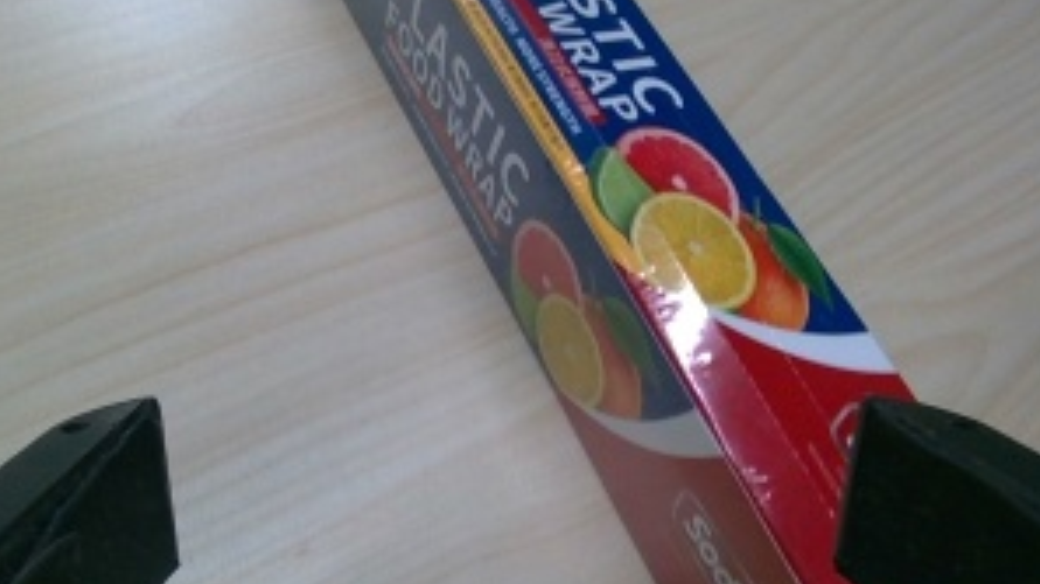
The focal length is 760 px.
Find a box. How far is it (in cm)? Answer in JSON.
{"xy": [702, 340], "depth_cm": 15.9}
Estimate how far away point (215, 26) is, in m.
0.244
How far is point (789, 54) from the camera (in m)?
0.289
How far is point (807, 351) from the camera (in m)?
0.161
